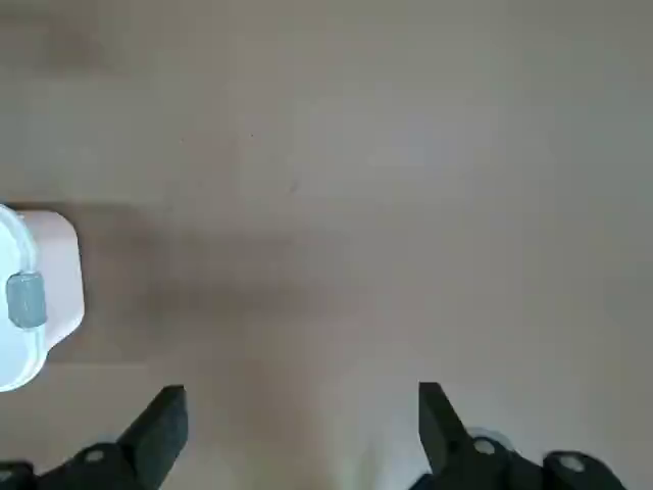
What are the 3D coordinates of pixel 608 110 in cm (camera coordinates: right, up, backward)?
(42.3, 20.5, -59.1)

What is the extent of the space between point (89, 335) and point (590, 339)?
819 millimetres

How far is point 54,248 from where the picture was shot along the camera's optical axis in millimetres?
539

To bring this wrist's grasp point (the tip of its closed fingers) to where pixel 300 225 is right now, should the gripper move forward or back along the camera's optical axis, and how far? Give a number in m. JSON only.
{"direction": "forward", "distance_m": 0.458}

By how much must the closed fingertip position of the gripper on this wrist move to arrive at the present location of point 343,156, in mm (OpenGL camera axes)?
(32, 191, -442)

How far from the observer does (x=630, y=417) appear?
2.186 feet

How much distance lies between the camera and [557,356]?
64.9 cm

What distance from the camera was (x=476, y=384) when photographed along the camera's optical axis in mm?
655

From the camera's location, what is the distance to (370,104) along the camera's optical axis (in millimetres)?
586

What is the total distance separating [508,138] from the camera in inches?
23.45

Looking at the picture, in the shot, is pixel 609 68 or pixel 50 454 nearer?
pixel 609 68

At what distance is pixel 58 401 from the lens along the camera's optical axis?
2.139ft

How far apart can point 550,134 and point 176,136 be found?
22.28 inches

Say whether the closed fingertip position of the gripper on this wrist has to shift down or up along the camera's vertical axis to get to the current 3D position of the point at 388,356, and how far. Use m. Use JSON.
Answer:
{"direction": "down", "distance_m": 0.126}

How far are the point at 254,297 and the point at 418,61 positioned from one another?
0.436 m

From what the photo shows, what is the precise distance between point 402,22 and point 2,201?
2.167 feet

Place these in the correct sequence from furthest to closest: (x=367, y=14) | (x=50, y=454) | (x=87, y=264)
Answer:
(x=50, y=454)
(x=87, y=264)
(x=367, y=14)

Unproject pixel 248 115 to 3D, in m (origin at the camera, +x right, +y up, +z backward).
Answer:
(-0.118, 0.195, -0.588)

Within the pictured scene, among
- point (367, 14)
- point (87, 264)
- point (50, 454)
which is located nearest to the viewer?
point (367, 14)

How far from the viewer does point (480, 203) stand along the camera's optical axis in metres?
0.611

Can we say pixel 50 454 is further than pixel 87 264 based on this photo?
Yes

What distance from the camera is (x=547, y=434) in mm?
669

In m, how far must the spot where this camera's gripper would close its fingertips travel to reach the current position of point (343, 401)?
0.544

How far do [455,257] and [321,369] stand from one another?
281 mm

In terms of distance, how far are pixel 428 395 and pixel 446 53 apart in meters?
0.578

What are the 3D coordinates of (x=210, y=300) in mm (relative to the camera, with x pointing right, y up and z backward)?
(-187, -86, -630)
